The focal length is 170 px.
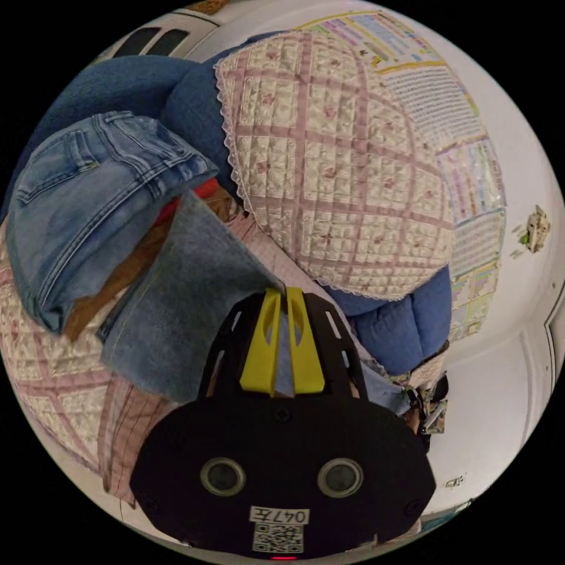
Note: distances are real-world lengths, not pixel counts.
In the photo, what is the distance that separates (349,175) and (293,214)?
70.0 centimetres

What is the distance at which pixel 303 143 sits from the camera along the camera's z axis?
1.164 metres

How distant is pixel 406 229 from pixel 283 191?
4.983 feet

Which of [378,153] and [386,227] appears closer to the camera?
[378,153]

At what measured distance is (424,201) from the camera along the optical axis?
1420mm

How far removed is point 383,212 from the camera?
1.533 m

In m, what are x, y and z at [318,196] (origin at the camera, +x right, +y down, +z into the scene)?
(0.307, -0.909, 1.466)

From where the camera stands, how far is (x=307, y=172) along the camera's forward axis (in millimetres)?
1332

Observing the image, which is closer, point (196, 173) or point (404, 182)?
point (196, 173)

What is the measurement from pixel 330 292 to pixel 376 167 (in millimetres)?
1705

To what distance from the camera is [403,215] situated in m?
1.539

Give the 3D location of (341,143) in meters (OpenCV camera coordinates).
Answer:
(0.517, -1.380, 1.167)

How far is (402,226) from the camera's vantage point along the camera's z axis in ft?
5.312

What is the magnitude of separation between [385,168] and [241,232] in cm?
164.8

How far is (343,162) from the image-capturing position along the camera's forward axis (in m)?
1.274

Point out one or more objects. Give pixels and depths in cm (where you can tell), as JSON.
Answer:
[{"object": "quilted cushion", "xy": [341, 170], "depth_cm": 132.0}, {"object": "seat cover", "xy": [53, 359]}]

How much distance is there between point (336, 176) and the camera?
1.349 meters
